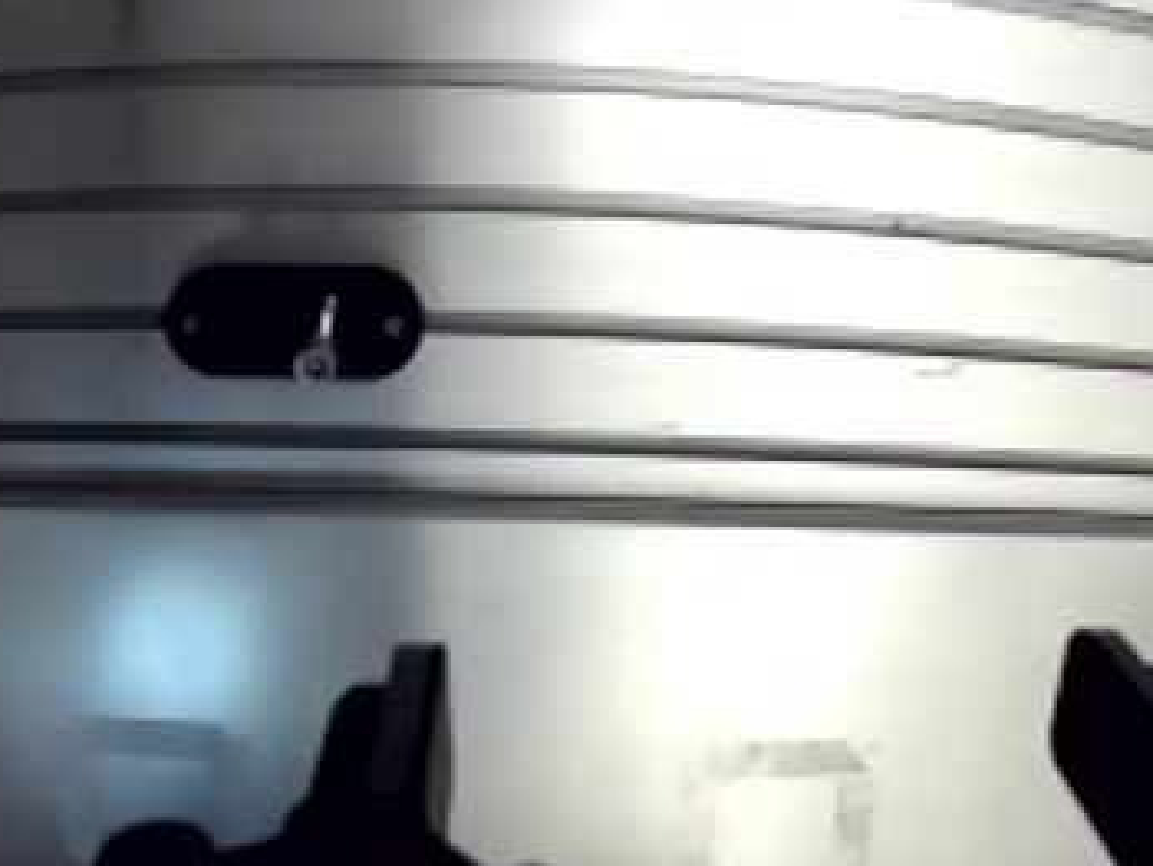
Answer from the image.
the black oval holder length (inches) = 4.3
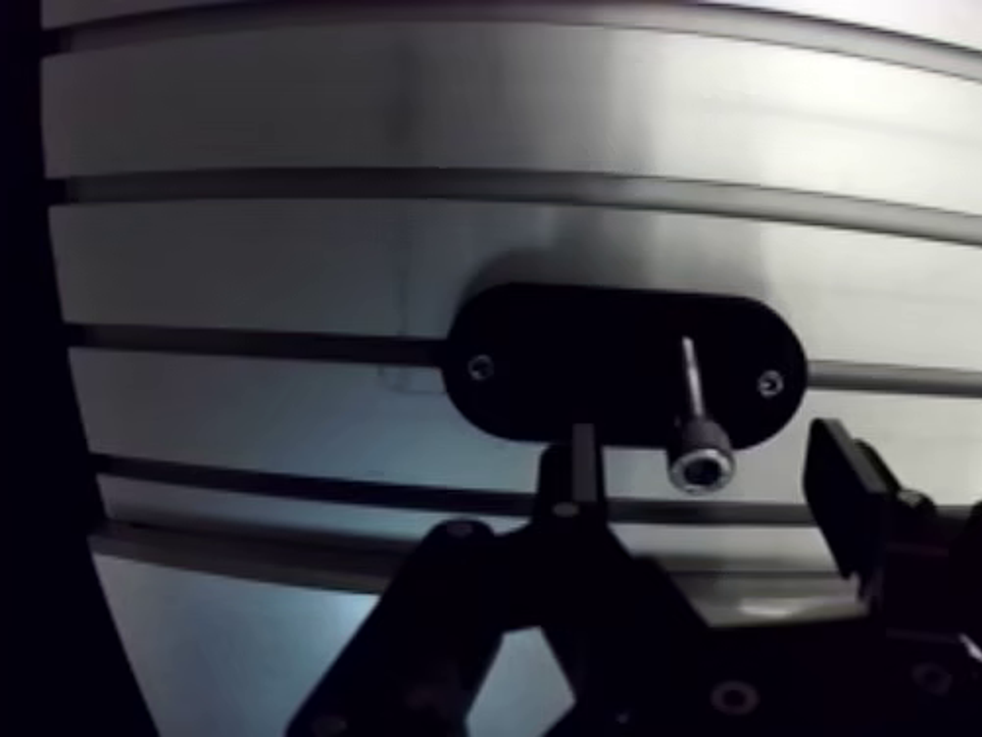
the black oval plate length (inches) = 4.1
